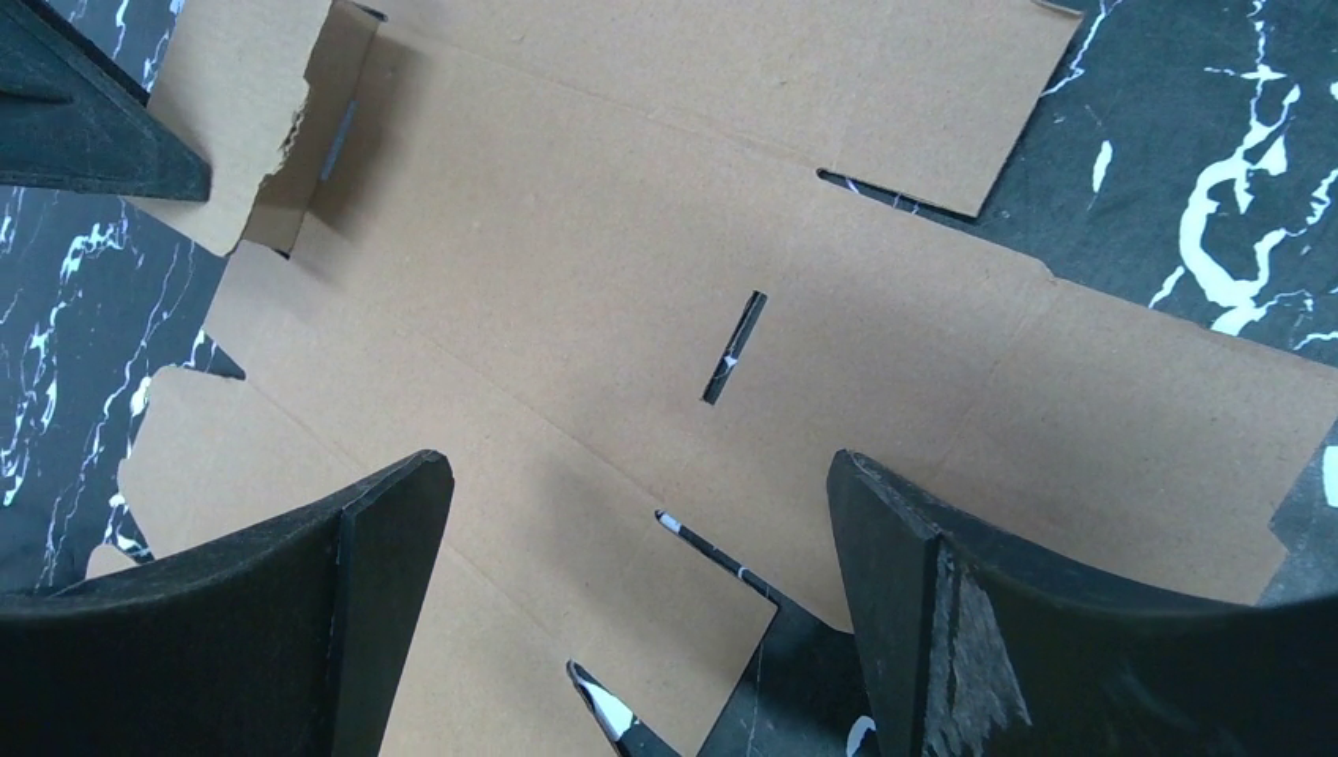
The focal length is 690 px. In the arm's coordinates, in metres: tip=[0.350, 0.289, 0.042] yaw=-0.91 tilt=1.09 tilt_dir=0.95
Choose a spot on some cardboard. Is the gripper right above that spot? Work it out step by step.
Cardboard: at (545, 237)
Where the gripper would land: (689, 468)
Offset right in the picture ≈ -0.045 m
Offset up in the picture ≈ 0.068 m
Picture right, in the arm's axes = (cos(yaw), sin(yaw)) = (cos(-0.91), sin(-0.91)) = (0.614, -0.790)
Picture up, in the arm's axes = (-sin(yaw), cos(yaw)) = (0.790, 0.614)
Move = offset right · picture right + offset up · picture up = -0.045 · (0.614, -0.790) + 0.068 · (0.790, 0.614) = (0.026, 0.077) m
Target = tip + move = (0.350, 0.289) + (0.026, 0.077) = (0.376, 0.366) m
Length of the move = √(0.026² + 0.077²) = 0.081 m
Lined up (within 0.02 m)? 0.081 ≥ 0.02, so no
